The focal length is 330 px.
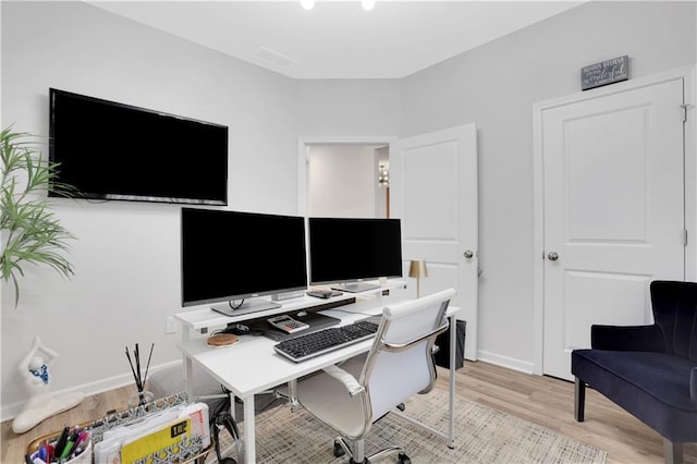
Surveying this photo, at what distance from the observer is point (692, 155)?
1997 millimetres

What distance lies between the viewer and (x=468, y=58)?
9.78ft

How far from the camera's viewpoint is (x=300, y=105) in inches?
139

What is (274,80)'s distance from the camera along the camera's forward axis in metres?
3.38

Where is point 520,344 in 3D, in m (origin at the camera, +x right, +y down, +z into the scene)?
(1.40, 0.92, 2.70)

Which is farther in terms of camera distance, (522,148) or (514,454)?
(522,148)

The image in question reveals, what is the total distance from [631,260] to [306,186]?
9.41 feet

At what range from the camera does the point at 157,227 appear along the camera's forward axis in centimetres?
264

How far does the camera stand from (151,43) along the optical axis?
2.61 metres

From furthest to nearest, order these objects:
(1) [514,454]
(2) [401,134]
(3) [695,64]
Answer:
(2) [401,134]
(3) [695,64]
(1) [514,454]

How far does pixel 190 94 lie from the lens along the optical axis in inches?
111

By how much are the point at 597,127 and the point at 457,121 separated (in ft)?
3.55

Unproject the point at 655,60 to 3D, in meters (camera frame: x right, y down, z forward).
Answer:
(1.96, -1.10, 2.12)

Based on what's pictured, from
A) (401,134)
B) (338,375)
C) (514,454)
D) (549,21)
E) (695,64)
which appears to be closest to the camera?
(338,375)

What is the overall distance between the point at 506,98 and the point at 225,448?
124 inches

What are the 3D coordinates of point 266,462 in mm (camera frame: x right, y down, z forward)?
(-410, 1147, 1646)

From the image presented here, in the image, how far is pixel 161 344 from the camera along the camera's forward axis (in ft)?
8.77

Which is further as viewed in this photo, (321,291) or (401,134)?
(401,134)

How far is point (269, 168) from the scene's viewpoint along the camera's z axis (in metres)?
3.35

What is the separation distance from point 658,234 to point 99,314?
381 cm

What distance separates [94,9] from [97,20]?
0.24ft

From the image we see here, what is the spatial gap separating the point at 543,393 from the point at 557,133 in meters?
1.90

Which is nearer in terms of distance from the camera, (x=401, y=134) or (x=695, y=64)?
(x=695, y=64)
